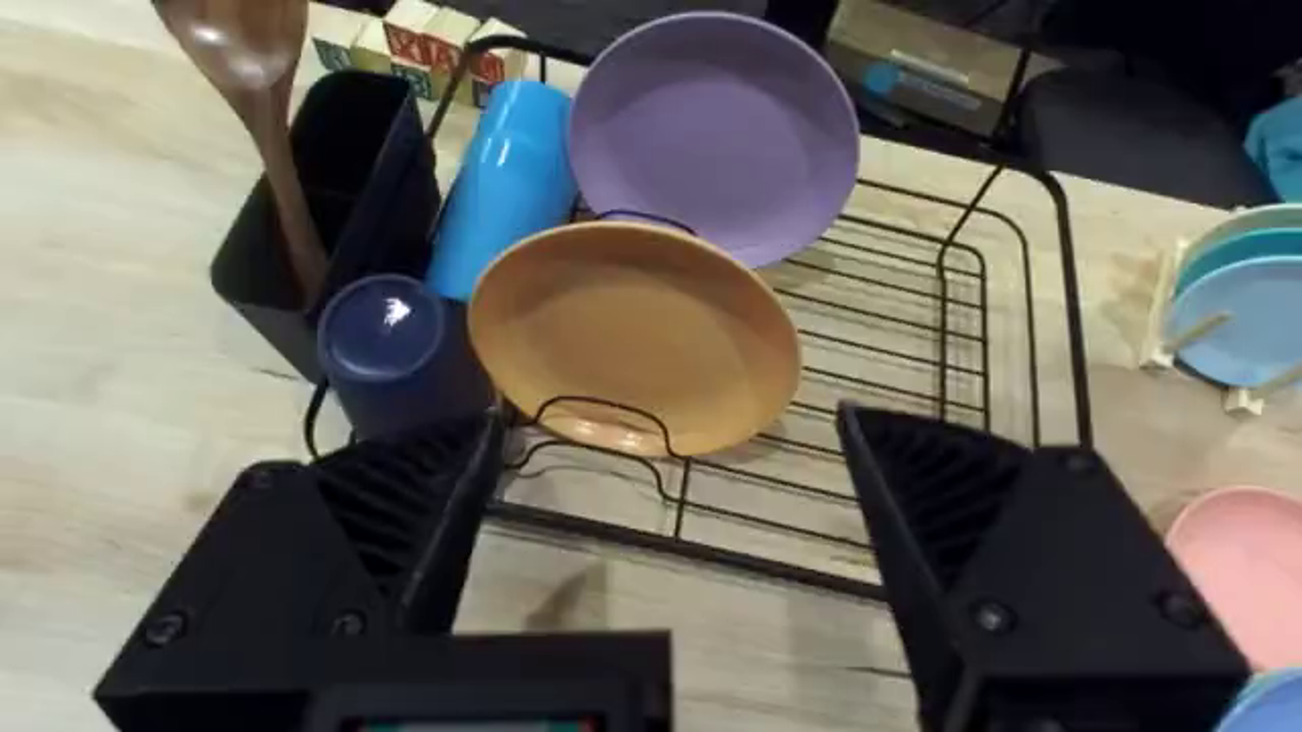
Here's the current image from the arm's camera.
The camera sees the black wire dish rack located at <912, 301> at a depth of 22in.
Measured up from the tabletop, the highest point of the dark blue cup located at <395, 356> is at 6in.
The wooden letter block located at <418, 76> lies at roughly 22in from the camera.
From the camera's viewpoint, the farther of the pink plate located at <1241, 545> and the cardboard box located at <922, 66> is the cardboard box.
